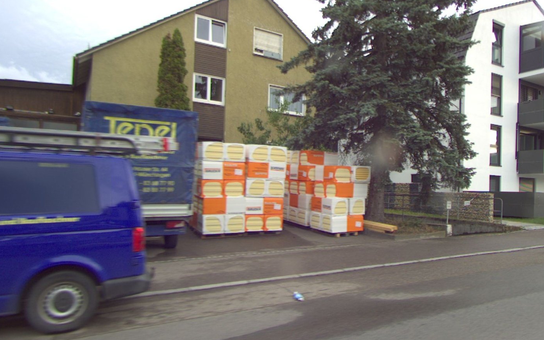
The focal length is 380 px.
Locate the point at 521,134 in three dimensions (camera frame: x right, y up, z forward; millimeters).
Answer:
(16701, 2275, 24638)

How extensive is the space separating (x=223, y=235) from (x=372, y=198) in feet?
17.3

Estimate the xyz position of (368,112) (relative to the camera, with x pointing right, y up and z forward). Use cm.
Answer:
(271, 154, 1055)

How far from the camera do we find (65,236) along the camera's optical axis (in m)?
4.30

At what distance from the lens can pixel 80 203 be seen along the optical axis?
4.39 meters

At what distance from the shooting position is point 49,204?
14.0 feet

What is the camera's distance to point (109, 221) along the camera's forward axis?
14.8 ft

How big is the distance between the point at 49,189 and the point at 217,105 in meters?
14.5

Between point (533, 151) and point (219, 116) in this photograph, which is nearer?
point (219, 116)

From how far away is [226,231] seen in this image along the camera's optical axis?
11048mm

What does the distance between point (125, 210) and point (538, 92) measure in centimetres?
2714

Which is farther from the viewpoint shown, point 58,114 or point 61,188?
point 58,114

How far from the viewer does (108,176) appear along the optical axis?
4568mm

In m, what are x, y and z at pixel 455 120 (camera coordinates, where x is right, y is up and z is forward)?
(5.86, 1.54, 11.91)

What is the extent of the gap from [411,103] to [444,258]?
4.76 m

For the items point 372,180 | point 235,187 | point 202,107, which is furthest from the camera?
point 202,107

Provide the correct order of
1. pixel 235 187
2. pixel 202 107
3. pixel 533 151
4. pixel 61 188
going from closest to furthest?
pixel 61 188 → pixel 235 187 → pixel 202 107 → pixel 533 151

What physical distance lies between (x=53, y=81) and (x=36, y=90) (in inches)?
34.3

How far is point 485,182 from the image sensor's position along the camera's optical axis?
20786mm

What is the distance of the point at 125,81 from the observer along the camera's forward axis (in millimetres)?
16645

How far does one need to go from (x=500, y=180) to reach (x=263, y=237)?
1741 cm

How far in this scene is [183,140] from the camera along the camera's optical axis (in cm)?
819
